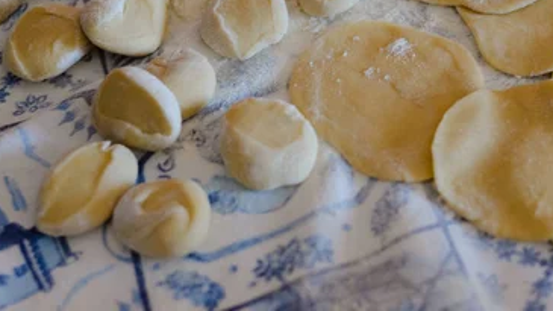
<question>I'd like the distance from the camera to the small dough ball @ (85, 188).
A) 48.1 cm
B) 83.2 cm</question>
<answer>A</answer>
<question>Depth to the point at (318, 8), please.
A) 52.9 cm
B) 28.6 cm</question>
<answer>A</answer>
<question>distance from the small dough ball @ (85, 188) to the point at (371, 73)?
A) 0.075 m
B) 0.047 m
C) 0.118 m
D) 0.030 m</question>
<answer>C</answer>
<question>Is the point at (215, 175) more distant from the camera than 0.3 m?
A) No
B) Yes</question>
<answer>B</answer>
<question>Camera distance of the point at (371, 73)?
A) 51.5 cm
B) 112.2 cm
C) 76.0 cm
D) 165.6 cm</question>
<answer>A</answer>
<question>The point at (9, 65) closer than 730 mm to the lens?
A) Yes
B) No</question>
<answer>A</answer>
